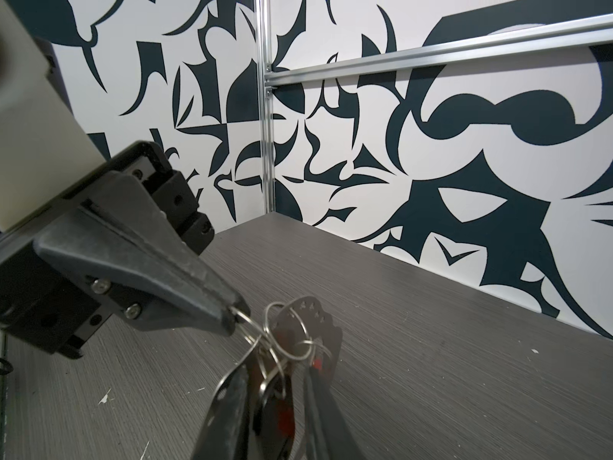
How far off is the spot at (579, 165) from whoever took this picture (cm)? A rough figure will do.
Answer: 44
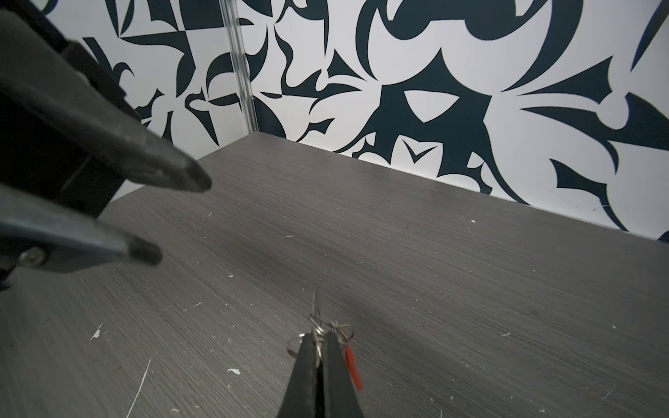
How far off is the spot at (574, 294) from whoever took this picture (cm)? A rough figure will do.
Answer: 33
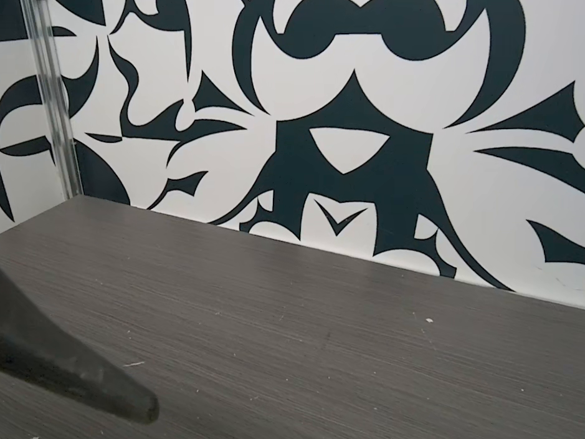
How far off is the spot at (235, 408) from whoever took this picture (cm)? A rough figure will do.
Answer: 39
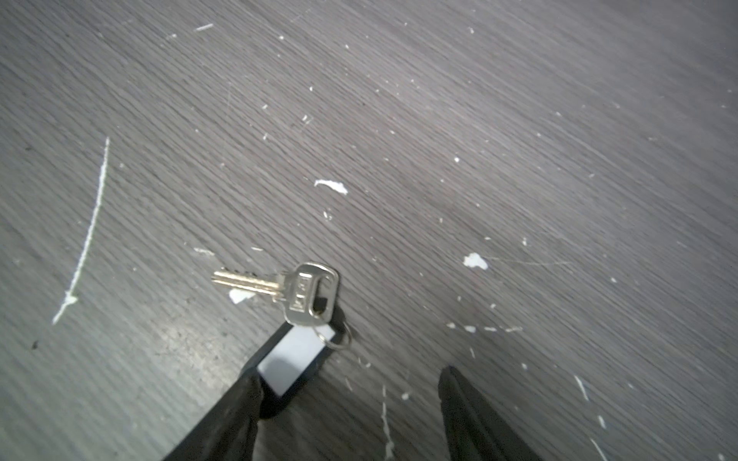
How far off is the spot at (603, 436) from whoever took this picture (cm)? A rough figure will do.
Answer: 10
